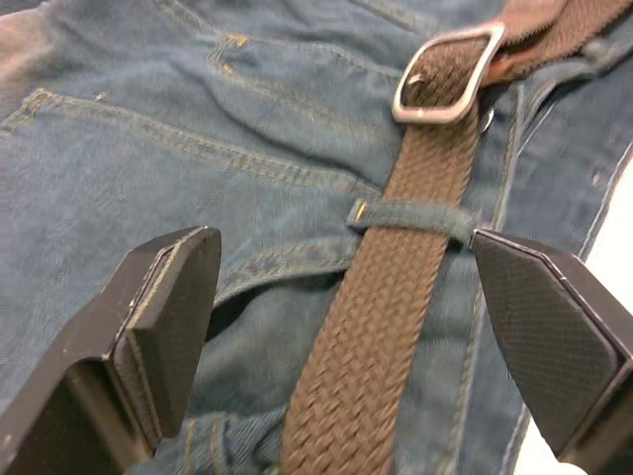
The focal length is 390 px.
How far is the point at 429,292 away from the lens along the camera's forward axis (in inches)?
5.55

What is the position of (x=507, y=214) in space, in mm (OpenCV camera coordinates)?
(79, -9, 159)

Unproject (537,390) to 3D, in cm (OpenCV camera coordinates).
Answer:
(4.3, 3.0, 7.4)

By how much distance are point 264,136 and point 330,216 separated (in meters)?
0.061

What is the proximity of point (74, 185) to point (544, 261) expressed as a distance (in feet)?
0.670

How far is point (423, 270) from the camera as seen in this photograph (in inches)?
5.66

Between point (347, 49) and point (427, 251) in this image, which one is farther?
point (347, 49)

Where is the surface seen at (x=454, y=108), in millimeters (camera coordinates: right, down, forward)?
(61, -55, 169)

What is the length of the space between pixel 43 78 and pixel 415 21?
0.229 metres

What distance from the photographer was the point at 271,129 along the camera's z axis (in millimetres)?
197

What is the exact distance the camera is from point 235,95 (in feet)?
0.699

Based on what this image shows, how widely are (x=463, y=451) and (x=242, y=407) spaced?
7.3 cm

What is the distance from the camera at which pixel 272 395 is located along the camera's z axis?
0.131 meters

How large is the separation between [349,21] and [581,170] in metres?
0.159

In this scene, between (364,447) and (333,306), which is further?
(333,306)

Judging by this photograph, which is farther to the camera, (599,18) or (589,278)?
(599,18)

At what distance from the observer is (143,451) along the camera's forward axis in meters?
0.067

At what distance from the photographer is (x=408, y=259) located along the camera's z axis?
0.146 m

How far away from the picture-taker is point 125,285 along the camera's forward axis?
0.068 metres

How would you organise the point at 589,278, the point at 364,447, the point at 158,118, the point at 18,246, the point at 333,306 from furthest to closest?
the point at 158,118 → the point at 18,246 → the point at 333,306 → the point at 364,447 → the point at 589,278

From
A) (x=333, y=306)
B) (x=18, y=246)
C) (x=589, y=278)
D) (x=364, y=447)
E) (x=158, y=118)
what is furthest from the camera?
(x=158, y=118)

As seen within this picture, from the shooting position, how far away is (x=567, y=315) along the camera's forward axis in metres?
0.066

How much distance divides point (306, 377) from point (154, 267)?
77mm
